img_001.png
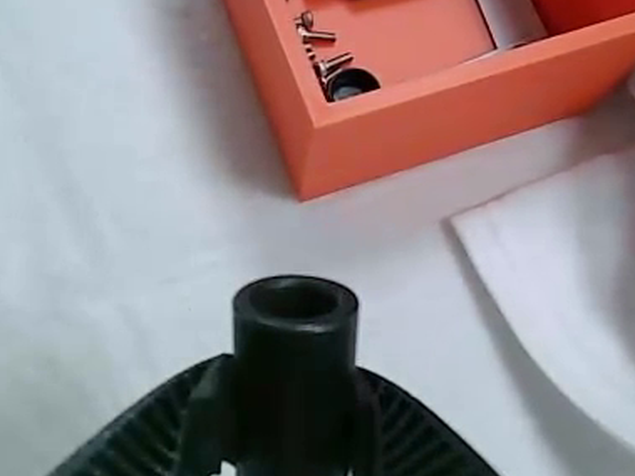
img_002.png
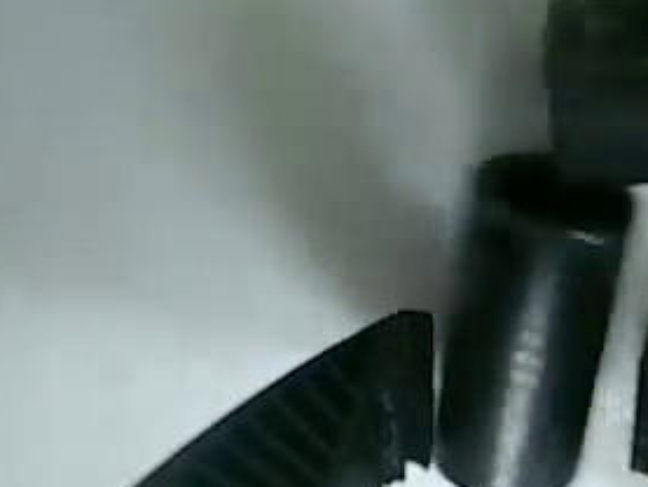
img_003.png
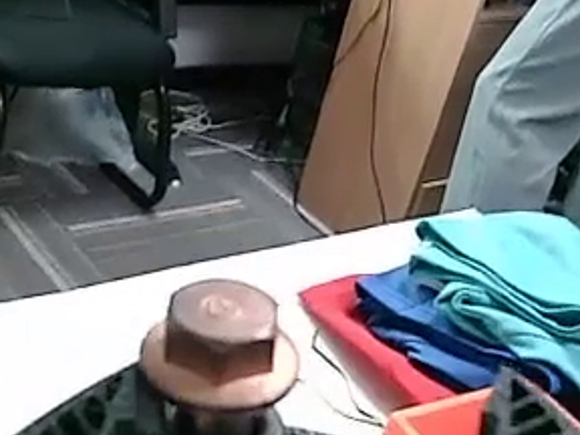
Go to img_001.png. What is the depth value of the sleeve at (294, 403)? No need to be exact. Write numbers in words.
Thirteen centimetres

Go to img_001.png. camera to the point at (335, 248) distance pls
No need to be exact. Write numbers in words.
Twenty-three centimetres

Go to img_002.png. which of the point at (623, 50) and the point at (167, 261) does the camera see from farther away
The point at (167, 261)

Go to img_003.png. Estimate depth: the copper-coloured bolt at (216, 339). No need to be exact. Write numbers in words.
Twelve centimetres

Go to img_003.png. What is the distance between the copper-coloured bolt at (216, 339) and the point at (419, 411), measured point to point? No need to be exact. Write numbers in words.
Thirty-seven centimetres

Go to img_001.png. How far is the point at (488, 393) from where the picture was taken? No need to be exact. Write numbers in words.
Twenty-two centimetres

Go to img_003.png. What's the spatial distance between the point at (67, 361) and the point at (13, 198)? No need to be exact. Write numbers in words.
One hundred seventy-one centimetres

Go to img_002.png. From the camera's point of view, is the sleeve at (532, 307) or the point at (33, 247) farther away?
The point at (33, 247)

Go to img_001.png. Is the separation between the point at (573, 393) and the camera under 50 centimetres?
Yes

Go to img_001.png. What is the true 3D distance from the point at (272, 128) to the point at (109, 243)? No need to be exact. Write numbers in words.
Six centimetres

